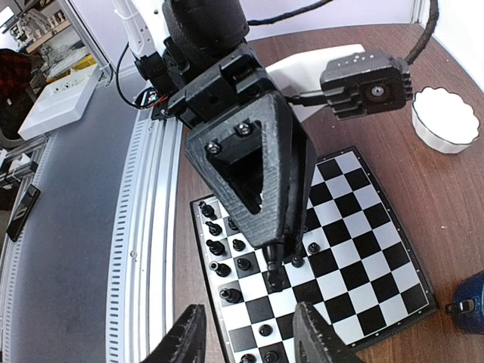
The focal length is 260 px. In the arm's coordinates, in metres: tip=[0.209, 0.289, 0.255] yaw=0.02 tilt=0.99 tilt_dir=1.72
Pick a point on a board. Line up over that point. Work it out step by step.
Board: at (365, 281)
Going straight down, the gripper lands at: (286, 321)
Offset right in the image: about 0.105 m
Offset up in the image: about 0.038 m
Image right, in the arm's axes = (cos(yaw), sin(yaw)) = (cos(0.02), sin(0.02)) = (1.000, 0.020)
Image up, in the arm's axes = (-sin(yaw), cos(yaw)) = (-0.020, 1.000)
Move = offset right * image right + offset up * image up = 0.105 * (1.000, 0.020) + 0.038 * (-0.020, 1.000) = (0.104, 0.040) m
Goal = tip + move = (0.209, 0.289) + (0.104, 0.040) = (0.313, 0.329) m
Length of the move = sqrt(0.104^2 + 0.040^2) = 0.111 m
Lined up to begin with (within 0.02 m)? 0.111 >= 0.02, so no
